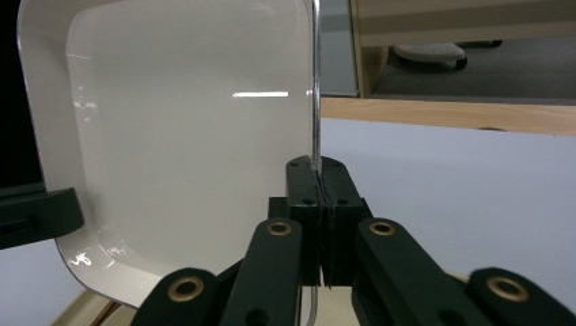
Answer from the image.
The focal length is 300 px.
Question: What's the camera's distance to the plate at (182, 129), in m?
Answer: That's 0.165 m.

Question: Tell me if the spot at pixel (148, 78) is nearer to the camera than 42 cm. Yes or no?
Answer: Yes.

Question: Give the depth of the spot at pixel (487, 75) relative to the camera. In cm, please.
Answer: 155.5 cm, roughly.

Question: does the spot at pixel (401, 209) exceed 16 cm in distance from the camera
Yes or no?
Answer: Yes.

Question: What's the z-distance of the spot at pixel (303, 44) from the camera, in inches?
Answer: Around 4.9 in.

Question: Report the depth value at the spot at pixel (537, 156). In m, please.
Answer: I'd say 0.303 m.

